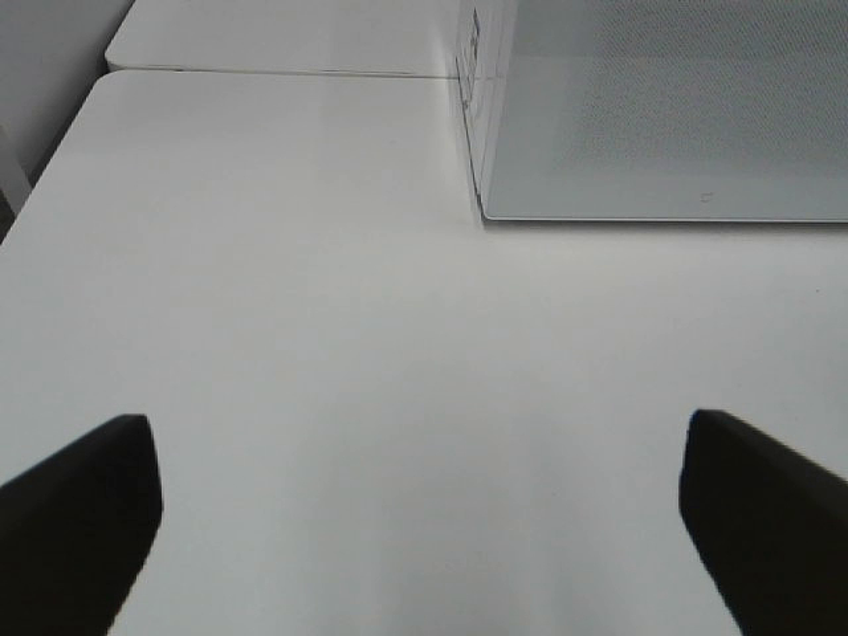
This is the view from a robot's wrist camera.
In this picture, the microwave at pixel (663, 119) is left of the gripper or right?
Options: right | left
right
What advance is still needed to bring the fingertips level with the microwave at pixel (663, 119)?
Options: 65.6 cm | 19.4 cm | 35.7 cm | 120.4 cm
35.7 cm
